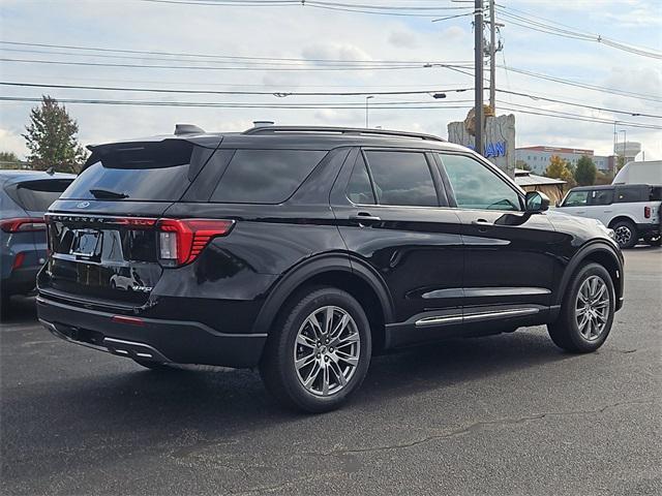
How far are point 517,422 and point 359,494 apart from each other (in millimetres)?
1462

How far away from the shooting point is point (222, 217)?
168 inches

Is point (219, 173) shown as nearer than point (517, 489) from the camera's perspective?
No

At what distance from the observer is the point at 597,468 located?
3.84 metres

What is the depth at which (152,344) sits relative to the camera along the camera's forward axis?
163 inches

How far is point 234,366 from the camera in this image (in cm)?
432

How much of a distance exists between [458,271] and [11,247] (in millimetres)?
4694

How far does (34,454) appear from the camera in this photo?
397 cm

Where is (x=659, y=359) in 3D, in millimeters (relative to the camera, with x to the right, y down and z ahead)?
(2808, 951, 6184)

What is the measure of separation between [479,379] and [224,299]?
229cm

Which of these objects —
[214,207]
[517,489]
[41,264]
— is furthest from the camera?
[41,264]

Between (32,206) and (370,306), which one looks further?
(32,206)

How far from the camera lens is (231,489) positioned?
140 inches

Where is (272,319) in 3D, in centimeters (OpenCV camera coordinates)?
(-35, 43, 438)

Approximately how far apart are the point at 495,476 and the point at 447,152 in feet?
8.87

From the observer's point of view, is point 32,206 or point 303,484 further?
point 32,206

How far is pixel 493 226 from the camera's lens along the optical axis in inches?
222

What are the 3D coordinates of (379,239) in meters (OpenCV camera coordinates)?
(0.33, -0.06, 4.89)

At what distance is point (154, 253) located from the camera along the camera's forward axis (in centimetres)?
420

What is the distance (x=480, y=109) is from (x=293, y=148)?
67.8ft

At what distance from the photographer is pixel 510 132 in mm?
29672

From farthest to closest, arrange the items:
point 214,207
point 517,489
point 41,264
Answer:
point 41,264, point 214,207, point 517,489

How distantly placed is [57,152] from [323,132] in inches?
2568
